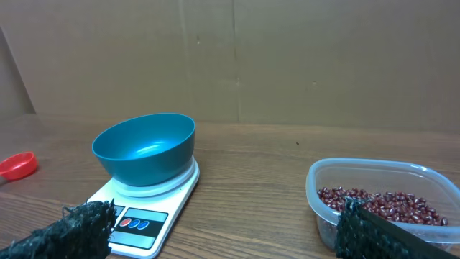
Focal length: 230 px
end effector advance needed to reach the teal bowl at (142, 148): 32.5 cm.
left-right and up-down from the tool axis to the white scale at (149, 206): Left by 11.8 cm; down by 17.5 cm.
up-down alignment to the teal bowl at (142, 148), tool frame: Down by 15.4 cm.
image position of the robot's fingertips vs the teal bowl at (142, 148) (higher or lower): Lower.
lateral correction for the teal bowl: Left.
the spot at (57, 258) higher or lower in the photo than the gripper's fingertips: Lower.
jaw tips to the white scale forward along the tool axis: 19.2 cm.
